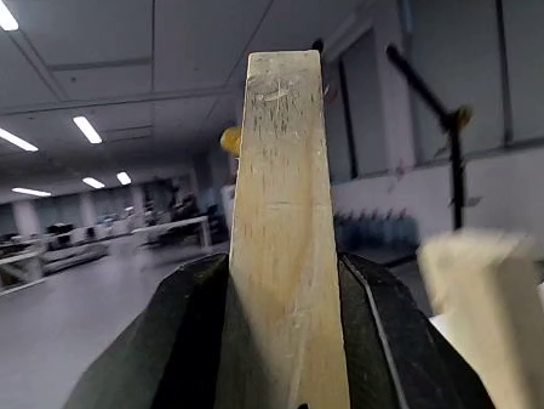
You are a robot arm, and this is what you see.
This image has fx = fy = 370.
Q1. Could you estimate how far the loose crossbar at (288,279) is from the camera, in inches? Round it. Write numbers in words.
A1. Three inches.

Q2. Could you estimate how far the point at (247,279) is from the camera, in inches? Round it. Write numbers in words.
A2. Three inches.

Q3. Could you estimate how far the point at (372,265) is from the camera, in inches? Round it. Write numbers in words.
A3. Three inches.

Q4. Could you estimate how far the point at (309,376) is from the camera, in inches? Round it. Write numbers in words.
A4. Three inches.

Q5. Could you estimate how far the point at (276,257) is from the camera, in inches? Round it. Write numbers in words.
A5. Three inches.

